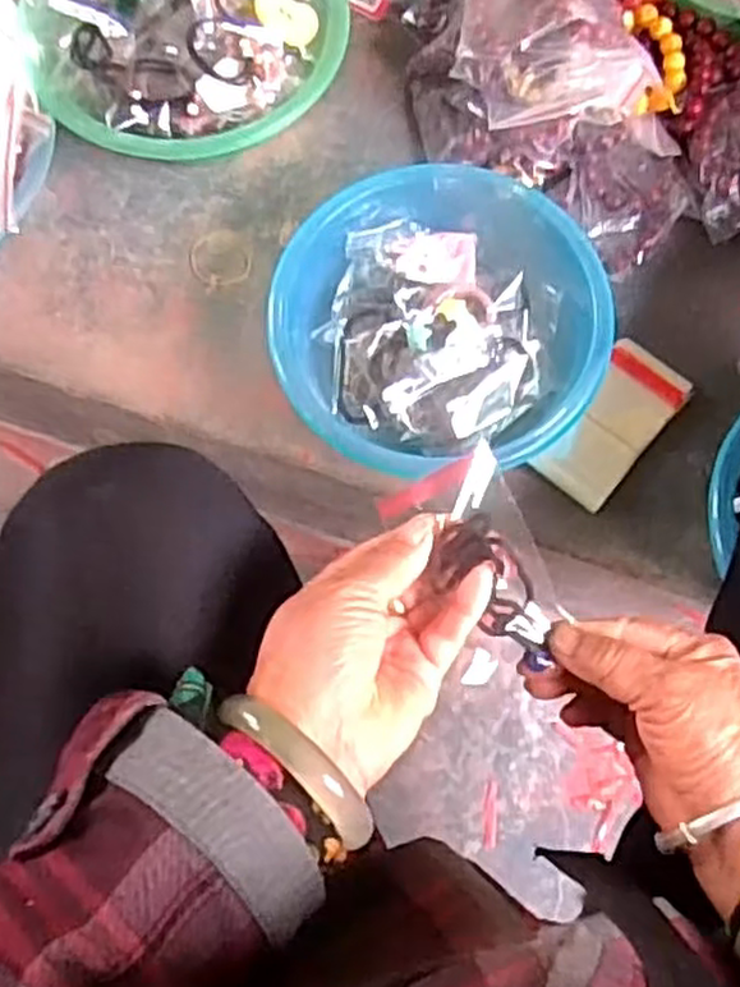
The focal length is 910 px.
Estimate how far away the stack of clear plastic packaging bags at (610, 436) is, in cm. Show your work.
Endpoints: (660, 360), (565, 494)
Real size ≈ 11.9 cm
Size in pixels = √((660 - 565)² + (494 - 360)²) = 164 px
Distance from the camera = focal length × real size / size in pixels = 910 × 11.9 / 164 = 66.0 cm
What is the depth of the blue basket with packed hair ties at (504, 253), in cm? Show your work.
Endpoints: (265, 321), (616, 321)
Real size ≈ 24.9 cm
Size in pixels = 616 - 265 = 351 px
Distance from the camera = focal length × real size / size in pixels = 910 × 24.9 / 351 = 64.6 cm
